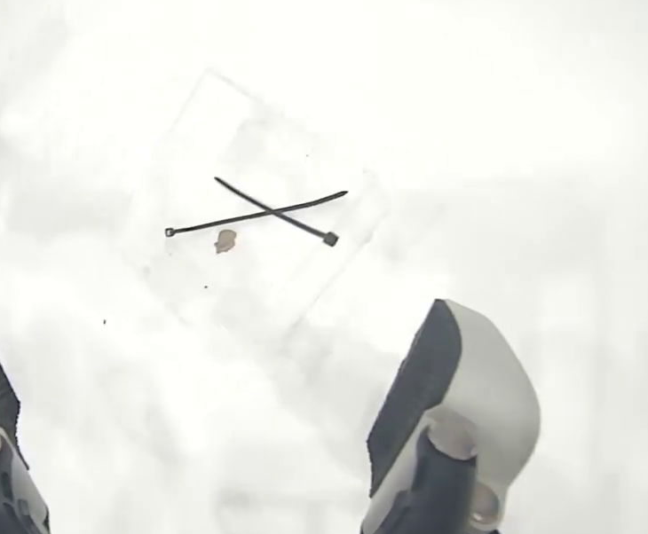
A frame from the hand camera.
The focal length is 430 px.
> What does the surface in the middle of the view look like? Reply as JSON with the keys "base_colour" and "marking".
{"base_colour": "white", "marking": "faint grey lines and smudges"}
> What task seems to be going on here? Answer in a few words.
Picking up small items, probably cable ties
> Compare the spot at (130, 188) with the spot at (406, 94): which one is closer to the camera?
The spot at (406, 94) is nearer the lens.
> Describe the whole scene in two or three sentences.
Two dark cable ties lie crossed on a bright white surface, with a small brownish scrap beside them. A few tiny dark specks are scattered nearby. Parts of a grey and black gripper show at the bottom of the view.
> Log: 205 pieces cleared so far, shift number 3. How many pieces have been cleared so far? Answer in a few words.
205 pieces
